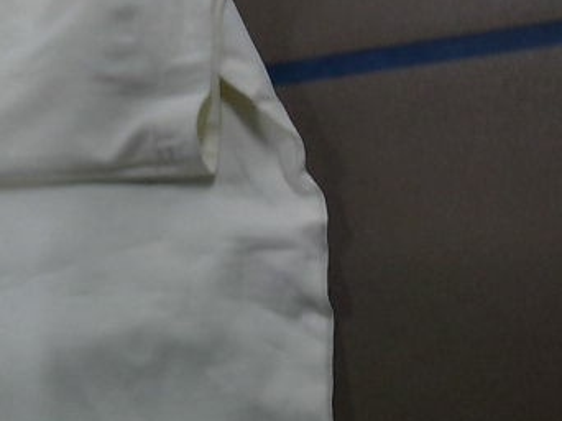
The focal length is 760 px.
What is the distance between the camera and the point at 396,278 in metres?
0.269

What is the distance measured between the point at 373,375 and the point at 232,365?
0.167ft

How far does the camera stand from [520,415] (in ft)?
0.811

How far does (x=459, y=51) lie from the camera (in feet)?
0.942

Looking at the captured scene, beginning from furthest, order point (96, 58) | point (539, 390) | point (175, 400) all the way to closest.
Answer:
point (96, 58)
point (175, 400)
point (539, 390)

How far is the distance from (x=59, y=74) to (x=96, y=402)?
134mm

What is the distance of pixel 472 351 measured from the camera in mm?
256

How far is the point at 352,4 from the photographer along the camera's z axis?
30.2cm

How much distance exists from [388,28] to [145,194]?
0.113 metres

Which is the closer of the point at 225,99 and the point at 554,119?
the point at 554,119

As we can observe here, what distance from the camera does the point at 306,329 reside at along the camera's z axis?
26.9 centimetres

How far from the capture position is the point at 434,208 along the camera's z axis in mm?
273

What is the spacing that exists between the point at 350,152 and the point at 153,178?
0.254 feet

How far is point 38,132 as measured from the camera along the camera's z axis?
1.026 feet

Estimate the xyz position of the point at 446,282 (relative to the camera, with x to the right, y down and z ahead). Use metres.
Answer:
(0.058, 0.025, 0.265)

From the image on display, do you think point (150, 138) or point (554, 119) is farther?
point (150, 138)

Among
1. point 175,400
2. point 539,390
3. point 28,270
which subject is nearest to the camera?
point 539,390

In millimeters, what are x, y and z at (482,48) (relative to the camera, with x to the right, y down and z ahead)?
(75, -60, 285)

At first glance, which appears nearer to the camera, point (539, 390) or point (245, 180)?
point (539, 390)

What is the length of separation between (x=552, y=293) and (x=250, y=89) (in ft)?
0.439

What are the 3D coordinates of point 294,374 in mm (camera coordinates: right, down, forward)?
(5, 58, 265)

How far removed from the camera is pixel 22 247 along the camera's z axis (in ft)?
0.986

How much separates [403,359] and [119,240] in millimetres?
118
